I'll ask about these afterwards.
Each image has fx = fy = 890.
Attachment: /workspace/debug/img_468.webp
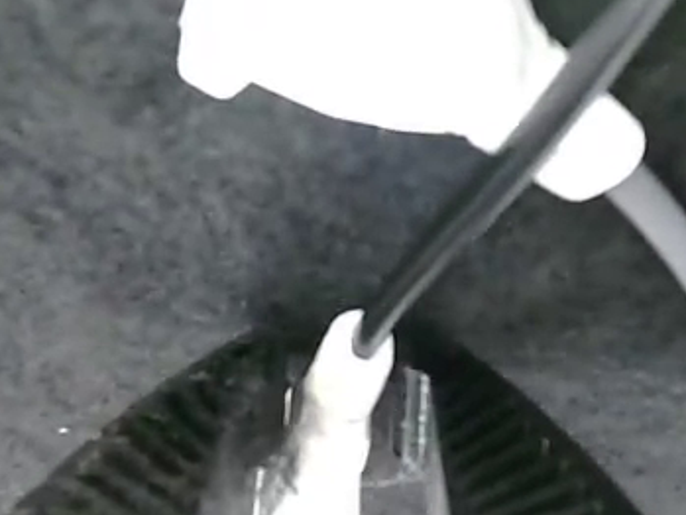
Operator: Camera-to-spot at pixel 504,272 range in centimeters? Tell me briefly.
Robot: Looks like 11 cm.
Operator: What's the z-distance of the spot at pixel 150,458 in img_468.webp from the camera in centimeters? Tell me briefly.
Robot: Around 10 cm.
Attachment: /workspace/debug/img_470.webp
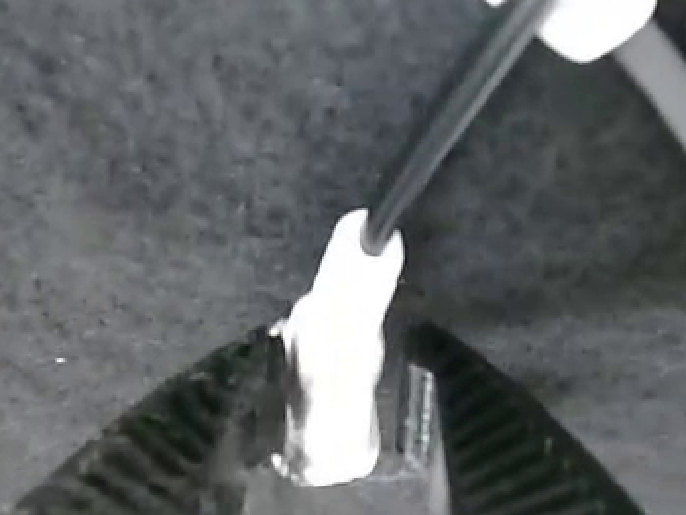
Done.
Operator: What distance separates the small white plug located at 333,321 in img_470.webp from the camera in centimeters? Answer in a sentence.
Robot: Its depth is about 12 cm.
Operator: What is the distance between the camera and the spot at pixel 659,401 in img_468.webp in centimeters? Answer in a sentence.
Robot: That's 13 cm.
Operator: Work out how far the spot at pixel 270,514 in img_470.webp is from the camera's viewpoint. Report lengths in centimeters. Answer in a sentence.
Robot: Its depth is about 20 cm.
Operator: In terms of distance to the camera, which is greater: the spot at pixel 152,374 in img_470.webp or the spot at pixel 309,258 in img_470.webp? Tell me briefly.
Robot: The spot at pixel 152,374 in img_470.webp.
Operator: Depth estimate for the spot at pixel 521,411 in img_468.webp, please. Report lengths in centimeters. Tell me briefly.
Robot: Depth: 11 cm.
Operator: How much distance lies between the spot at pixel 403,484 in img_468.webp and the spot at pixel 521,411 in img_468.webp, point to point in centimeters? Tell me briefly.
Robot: Approximately 6 cm.
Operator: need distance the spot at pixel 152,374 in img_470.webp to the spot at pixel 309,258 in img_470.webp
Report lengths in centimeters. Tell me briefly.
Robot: Around 5 cm.
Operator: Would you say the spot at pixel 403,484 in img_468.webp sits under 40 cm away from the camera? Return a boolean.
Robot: true
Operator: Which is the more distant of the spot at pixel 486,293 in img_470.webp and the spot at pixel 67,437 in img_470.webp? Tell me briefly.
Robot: Probably the spot at pixel 67,437 in img_470.webp.
